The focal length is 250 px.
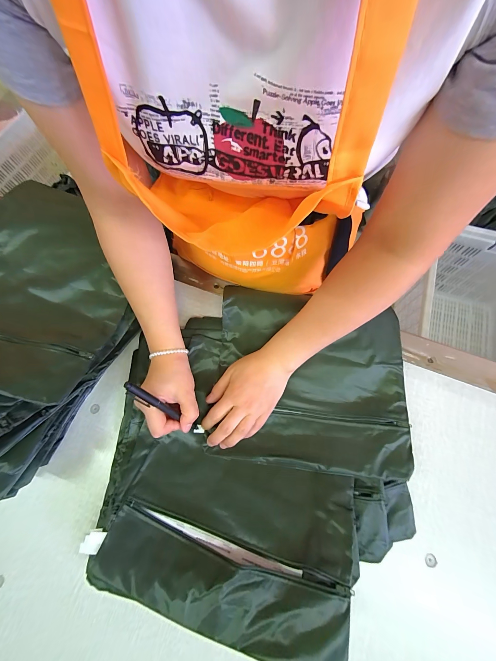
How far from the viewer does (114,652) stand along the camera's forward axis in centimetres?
29.4

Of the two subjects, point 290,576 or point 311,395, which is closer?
point 290,576

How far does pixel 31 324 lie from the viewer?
0.343 meters

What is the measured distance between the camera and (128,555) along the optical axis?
0.914ft

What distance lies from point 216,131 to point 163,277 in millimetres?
199

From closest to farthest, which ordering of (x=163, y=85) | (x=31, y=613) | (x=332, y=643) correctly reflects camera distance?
(x=163, y=85) → (x=332, y=643) → (x=31, y=613)

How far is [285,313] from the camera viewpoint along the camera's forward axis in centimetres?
36.9

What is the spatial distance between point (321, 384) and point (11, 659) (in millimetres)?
494

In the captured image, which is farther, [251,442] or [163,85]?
[251,442]

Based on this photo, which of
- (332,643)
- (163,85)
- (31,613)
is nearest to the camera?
(163,85)

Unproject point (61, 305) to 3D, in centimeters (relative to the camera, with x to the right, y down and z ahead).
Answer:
(-26.9, -3.6, 36.3)

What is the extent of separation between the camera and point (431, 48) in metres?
0.125

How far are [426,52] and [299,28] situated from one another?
0.065 metres

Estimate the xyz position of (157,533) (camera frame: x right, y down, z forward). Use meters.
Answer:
(-0.105, 0.235, 0.292)

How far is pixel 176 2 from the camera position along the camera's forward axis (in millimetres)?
129

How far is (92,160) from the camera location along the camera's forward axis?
0.787 feet

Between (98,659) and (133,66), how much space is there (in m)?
0.568

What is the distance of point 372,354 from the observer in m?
0.361

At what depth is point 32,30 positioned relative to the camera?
6.27 inches

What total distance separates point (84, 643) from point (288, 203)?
0.566 meters

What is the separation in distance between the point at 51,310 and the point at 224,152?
0.326 metres

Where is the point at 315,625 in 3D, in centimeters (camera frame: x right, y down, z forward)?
(6.4, 27.9, 23.8)

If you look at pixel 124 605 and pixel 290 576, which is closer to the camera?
pixel 290 576
